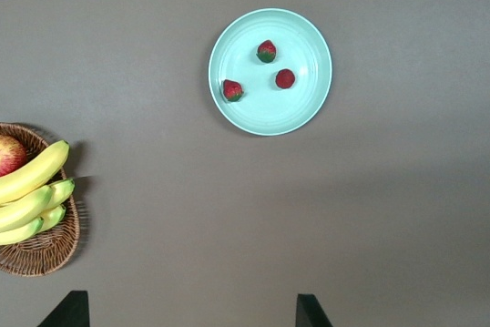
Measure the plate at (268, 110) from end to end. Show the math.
Real size ≈ 20.0 cm
Opposite edges: (270, 8), (270, 135)
Size in pixels = 135 - 8 = 127 px
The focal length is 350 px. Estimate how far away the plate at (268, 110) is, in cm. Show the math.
Distance = focal length × real size / size in pixels = 350 × 20.0 / 127 = 55.1 cm
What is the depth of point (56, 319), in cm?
12.4
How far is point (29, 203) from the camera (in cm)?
55.0
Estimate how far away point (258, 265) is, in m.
0.660
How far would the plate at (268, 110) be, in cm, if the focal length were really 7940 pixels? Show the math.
Distance = focal length × real size / size in pixels = 7940 × 20.0 / 127 = 1250.4 cm
